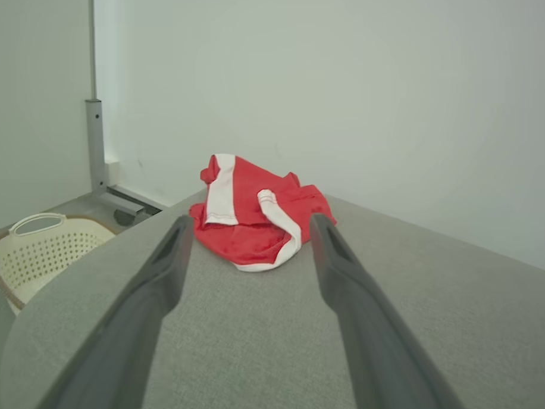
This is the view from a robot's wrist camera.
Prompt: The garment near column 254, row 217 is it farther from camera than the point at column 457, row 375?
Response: yes

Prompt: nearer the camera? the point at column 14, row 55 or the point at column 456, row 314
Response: Closer: the point at column 456, row 314

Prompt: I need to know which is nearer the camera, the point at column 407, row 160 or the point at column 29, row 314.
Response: The point at column 29, row 314 is the nearer one.

